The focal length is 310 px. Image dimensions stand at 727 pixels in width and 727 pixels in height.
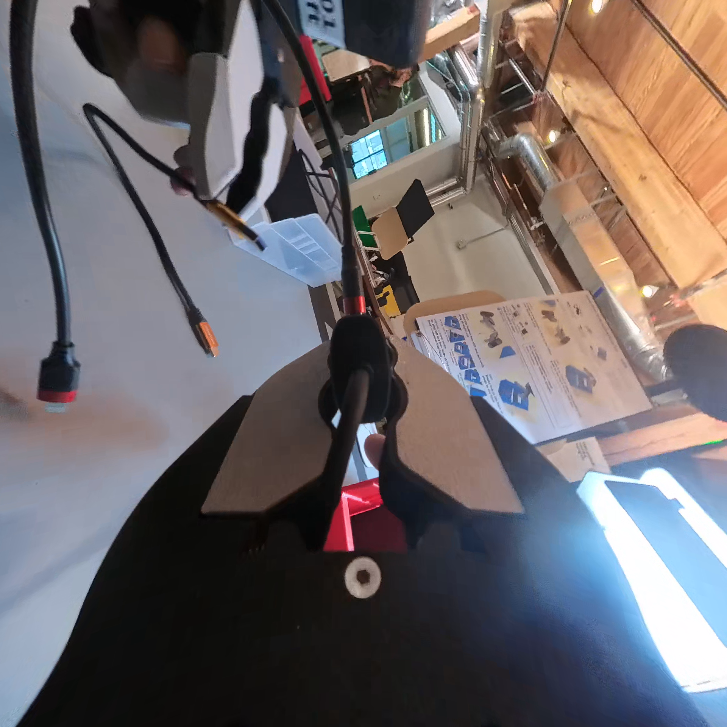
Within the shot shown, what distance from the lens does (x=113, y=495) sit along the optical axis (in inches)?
5.54

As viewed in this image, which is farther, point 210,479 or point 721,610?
point 721,610

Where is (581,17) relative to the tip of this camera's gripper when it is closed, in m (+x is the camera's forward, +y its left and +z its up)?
(2.913, -2.185, 3.462)

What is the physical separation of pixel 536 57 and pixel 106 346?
16.300 feet

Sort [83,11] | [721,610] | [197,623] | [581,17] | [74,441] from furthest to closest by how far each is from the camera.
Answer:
[581,17]
[721,610]
[83,11]
[74,441]
[197,623]

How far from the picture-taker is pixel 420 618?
45 millimetres

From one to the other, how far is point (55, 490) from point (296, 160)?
474mm

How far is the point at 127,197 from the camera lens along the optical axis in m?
0.21

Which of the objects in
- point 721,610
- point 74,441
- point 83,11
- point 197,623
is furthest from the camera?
point 721,610

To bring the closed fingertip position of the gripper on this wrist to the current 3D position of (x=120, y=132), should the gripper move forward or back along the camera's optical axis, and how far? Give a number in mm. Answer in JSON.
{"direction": "forward", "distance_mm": 71}

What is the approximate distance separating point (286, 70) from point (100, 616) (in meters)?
0.25

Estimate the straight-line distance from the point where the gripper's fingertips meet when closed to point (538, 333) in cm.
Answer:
60.5

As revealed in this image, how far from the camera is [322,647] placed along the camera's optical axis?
0.04 metres

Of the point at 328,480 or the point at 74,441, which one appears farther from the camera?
the point at 74,441

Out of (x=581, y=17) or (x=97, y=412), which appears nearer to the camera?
(x=97, y=412)

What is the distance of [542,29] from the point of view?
3.31 m

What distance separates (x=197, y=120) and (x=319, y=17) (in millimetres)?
129

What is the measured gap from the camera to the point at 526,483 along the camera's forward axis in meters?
0.07

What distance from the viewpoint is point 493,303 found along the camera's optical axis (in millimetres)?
637

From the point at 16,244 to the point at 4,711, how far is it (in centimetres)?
17.2

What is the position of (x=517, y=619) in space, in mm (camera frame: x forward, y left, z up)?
(45, -23, -38)

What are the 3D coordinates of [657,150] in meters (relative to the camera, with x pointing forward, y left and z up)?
(2.761, -2.665, 1.928)

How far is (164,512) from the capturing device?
63 millimetres

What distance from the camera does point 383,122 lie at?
4906mm

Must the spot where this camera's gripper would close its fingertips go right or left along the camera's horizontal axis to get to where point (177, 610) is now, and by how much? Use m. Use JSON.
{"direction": "left", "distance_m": 0.027}

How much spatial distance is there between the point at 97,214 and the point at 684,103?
13.236 feet

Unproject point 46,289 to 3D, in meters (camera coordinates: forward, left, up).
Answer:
(0.143, 0.149, 0.035)
